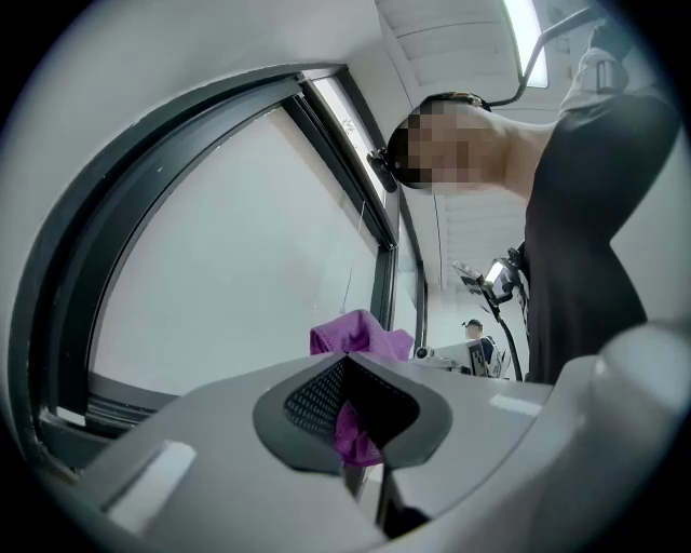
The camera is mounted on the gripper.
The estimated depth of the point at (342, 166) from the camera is 55 cm.
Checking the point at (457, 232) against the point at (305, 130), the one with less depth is the point at (305, 130).
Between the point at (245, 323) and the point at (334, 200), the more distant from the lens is the point at (334, 200).
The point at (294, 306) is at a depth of 41 cm.
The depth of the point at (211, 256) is 24 cm.
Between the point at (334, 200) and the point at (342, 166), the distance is 13 cm.
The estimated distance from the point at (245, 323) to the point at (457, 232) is 228 cm.
